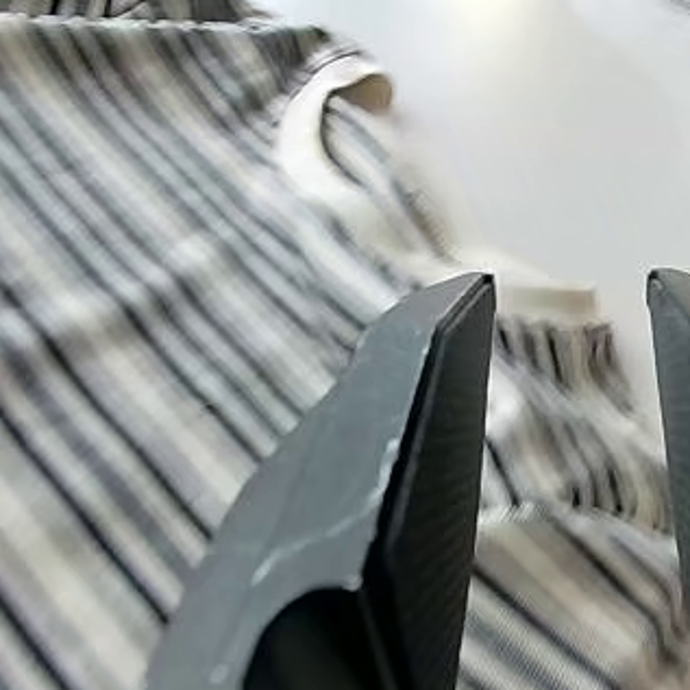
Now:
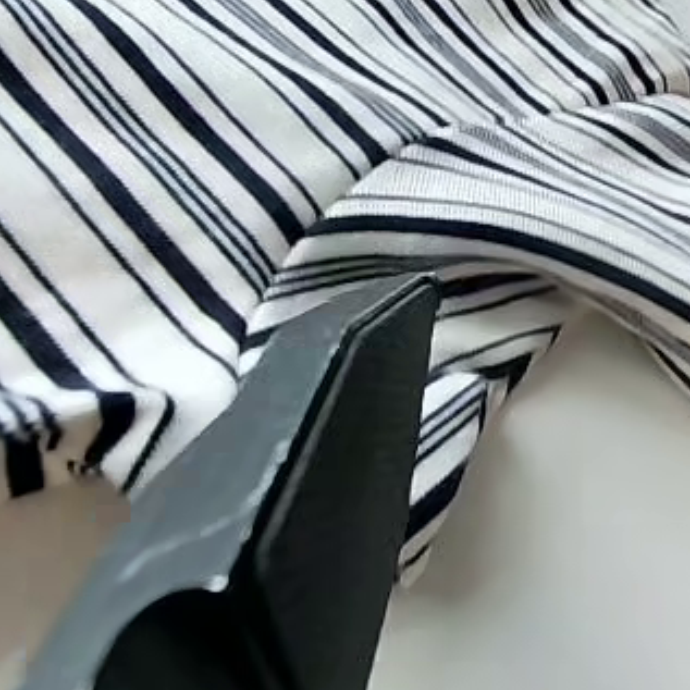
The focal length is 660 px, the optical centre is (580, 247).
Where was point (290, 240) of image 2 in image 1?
out of view
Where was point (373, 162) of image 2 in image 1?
out of view
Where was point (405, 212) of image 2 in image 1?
out of view
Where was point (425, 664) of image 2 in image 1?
out of view
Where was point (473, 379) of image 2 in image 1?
out of view
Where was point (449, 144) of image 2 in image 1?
out of view
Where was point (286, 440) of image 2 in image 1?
on the gripper
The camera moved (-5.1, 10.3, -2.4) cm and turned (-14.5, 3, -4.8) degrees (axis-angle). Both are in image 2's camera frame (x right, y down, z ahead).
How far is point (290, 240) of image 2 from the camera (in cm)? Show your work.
In image 1: out of view, so can't triangulate
Estimated depth ~ 12.1 cm
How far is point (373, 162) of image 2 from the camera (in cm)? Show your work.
In image 1: out of view, so can't triangulate
Estimated depth ~ 13.2 cm
